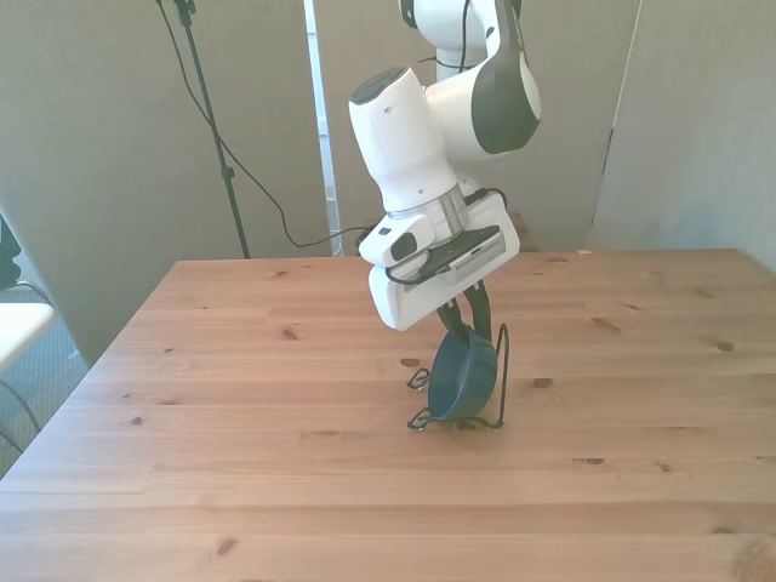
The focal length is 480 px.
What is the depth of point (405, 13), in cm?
81.1
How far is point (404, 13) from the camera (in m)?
0.814
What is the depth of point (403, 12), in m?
0.814
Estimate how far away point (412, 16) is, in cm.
80.7
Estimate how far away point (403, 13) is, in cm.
81.7
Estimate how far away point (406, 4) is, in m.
0.792
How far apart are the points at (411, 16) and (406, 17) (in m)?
0.011
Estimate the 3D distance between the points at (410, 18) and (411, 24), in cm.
1.7
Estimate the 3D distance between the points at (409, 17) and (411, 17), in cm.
0.5
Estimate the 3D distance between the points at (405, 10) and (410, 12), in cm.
0.9
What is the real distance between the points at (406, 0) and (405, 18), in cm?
3.6
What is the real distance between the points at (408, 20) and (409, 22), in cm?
0.6
